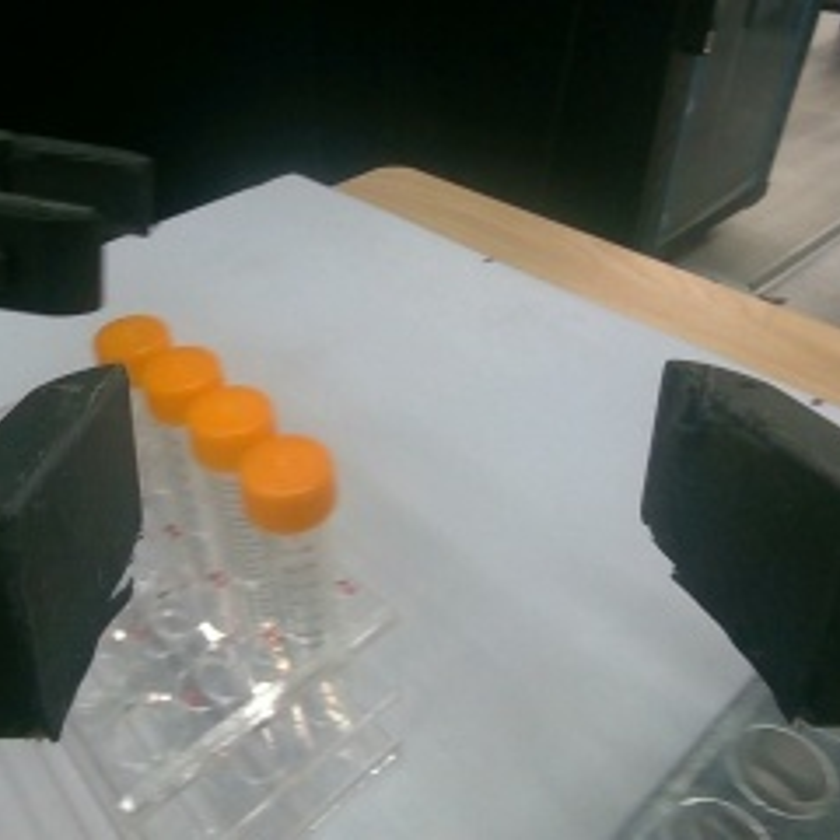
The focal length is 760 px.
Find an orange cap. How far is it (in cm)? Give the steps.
Position in the image: (285, 463)
Endpoints: (282, 435), (294, 529)
Size in the image = √((294 − 282)² + (529 − 435)²) = 95 px
Real size ≈ 2.1 cm
Depth = focal length × real size ÷ size in the image = 760 × 2.1 ÷ 95 = 16.8 cm
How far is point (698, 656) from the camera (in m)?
0.26
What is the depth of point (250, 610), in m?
0.20
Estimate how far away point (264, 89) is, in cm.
124.7
